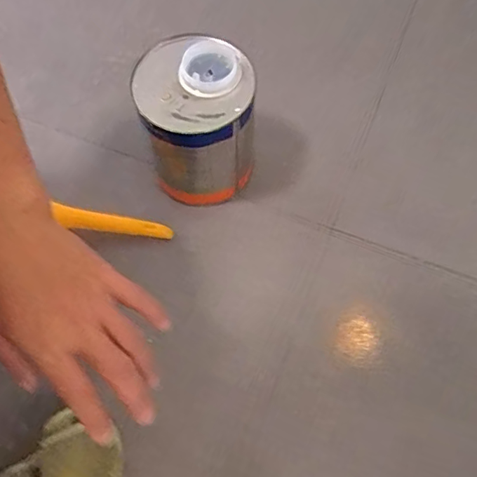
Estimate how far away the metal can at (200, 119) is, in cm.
45.5
